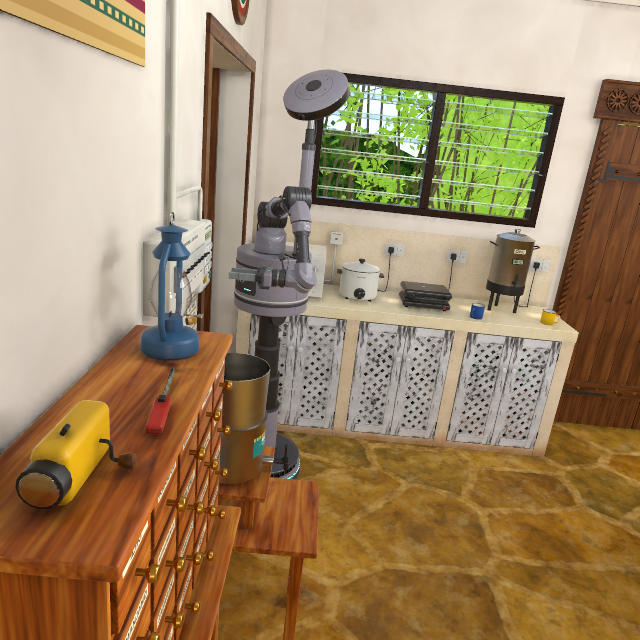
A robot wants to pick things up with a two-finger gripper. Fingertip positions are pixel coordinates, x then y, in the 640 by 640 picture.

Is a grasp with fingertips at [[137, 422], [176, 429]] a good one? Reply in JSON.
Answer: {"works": true}

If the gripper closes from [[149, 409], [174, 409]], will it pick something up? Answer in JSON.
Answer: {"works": true}

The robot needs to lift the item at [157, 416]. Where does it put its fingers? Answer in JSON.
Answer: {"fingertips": [[145, 415], [173, 416]]}

